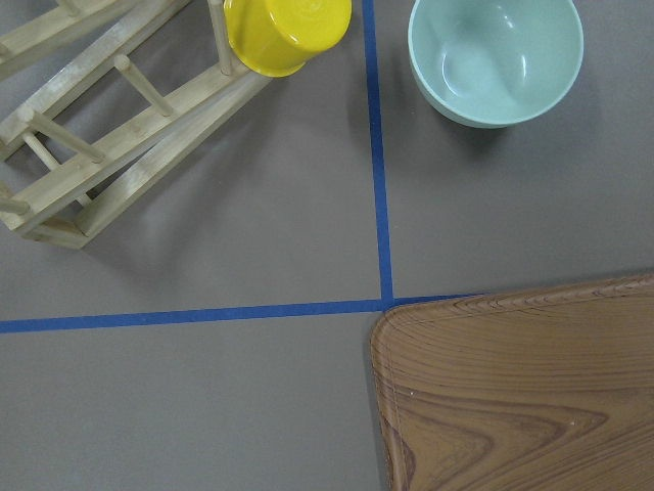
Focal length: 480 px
the spot at x=35, y=228 distance to camera: 12.4 in
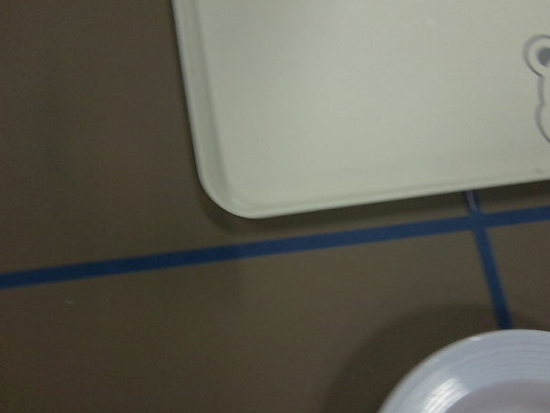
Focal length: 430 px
the spot at x=437, y=225 distance to camera: 11.4 in
